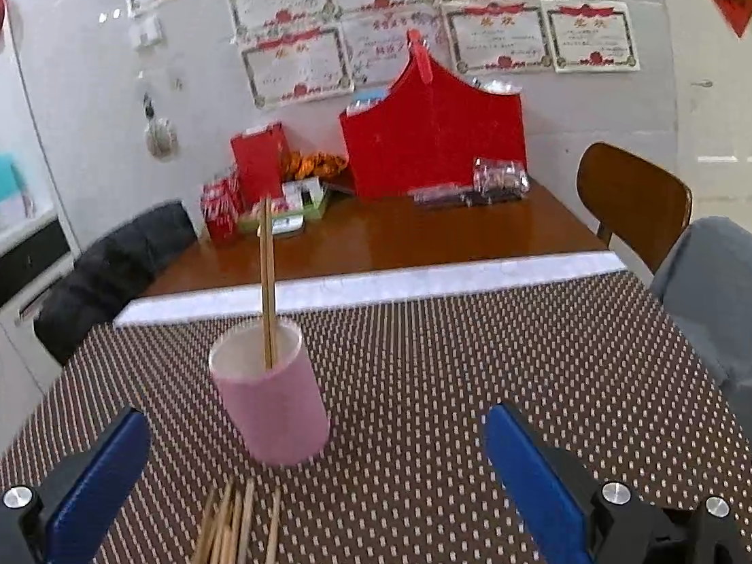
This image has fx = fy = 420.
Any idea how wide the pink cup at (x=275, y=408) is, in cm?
I'd say 7.8 centimetres.
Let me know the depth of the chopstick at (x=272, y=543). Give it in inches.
Close to 11.1 inches.
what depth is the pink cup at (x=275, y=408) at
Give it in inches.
Looks like 12.5 inches.
